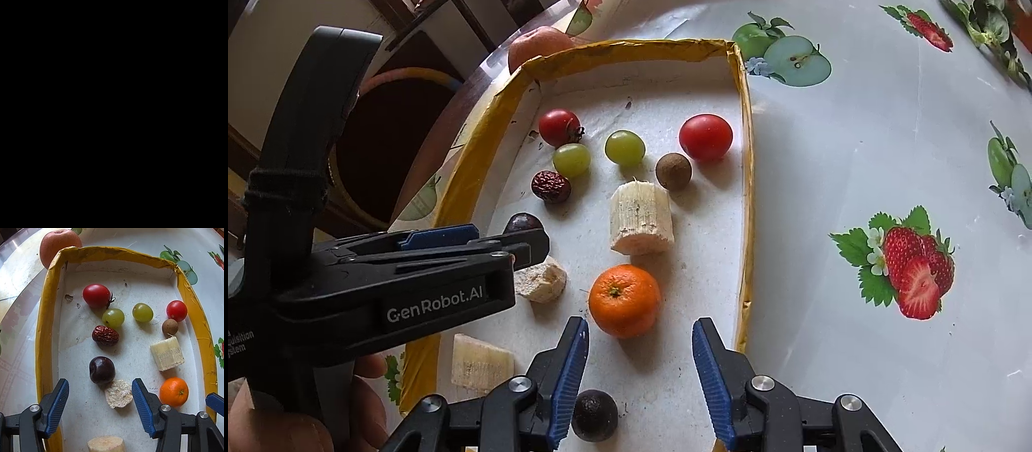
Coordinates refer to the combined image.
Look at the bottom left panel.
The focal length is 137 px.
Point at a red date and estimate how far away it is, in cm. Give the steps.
Location: (105, 335)
Endpoints: (92, 332), (118, 339)
Apparent size = sqrt((118 - 92)^2 + (339 - 332)^2) = 27 px
Real size ≈ 3.0 cm
Depth = focal length * real size / apparent size = 137 * 3.0 / 27 = 15.2 cm
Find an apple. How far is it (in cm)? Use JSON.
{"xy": [60, 248], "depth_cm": 14.5}
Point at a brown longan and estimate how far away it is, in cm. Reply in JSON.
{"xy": [170, 327], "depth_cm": 15.2}
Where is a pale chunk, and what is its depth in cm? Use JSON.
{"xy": [118, 393], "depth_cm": 13.1}
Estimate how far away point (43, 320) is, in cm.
11.4
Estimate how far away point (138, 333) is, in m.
0.167
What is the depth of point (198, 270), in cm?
20.4
